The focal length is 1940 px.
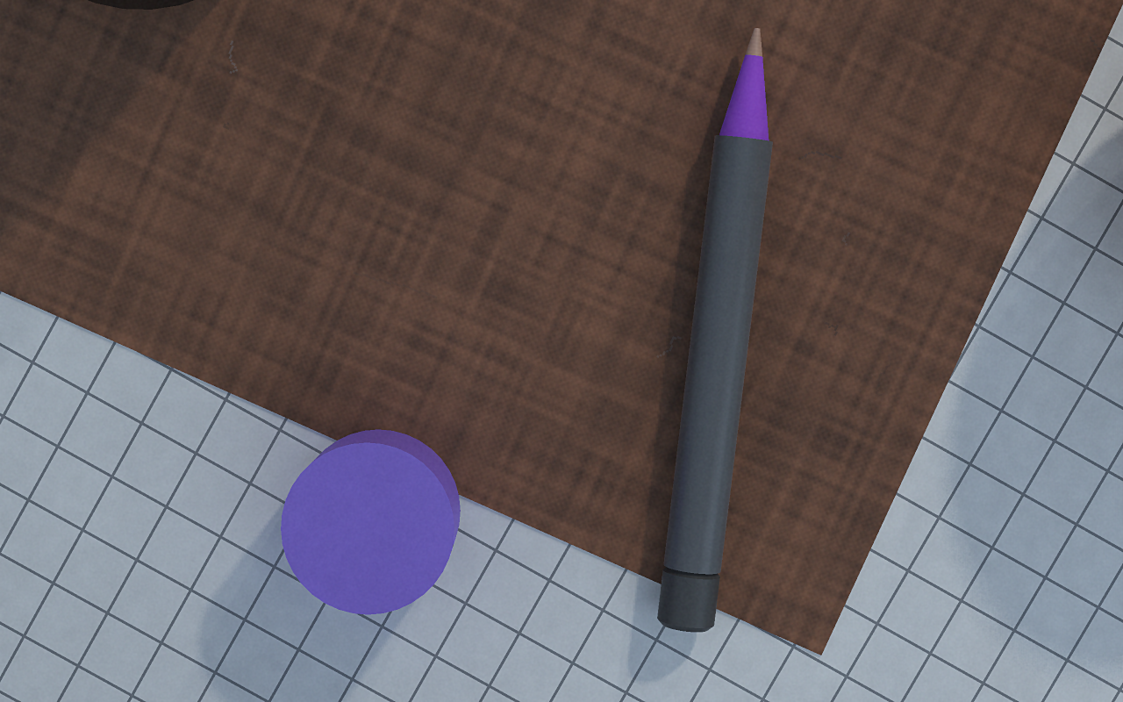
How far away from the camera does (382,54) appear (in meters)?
0.36

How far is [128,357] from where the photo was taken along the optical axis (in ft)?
1.20

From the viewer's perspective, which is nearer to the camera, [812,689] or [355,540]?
[355,540]

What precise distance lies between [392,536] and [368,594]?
0.01 m

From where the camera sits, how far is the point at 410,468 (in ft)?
1.13

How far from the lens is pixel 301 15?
36.0 cm

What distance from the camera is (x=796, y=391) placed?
0.36m

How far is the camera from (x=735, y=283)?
0.35m

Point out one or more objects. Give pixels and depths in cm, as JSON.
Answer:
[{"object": "pen", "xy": [718, 354], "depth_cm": 35.4}]

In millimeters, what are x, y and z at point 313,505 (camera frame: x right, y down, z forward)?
(-44, 27, 345)

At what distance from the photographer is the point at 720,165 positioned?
353mm

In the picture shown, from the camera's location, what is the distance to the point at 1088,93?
362 mm

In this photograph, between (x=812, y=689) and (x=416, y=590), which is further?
(x=812, y=689)

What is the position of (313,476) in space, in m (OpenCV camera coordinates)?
(-0.044, 0.022, 0.344)

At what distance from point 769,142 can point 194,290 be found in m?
0.11

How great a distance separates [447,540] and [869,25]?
0.403ft

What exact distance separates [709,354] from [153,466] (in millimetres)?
107
